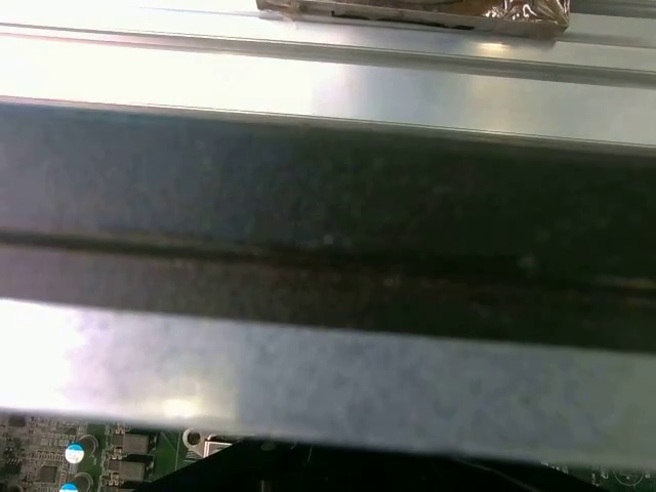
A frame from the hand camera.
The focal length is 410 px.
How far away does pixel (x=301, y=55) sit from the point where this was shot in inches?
It's roughly 8.3 inches from the lens.
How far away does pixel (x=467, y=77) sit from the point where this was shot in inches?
The camera is 8.3 inches from pixel (x=467, y=77).
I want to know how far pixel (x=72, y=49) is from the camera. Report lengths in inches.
8.3 inches from the camera.
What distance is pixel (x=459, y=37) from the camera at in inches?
About 8.3 inches from the camera.
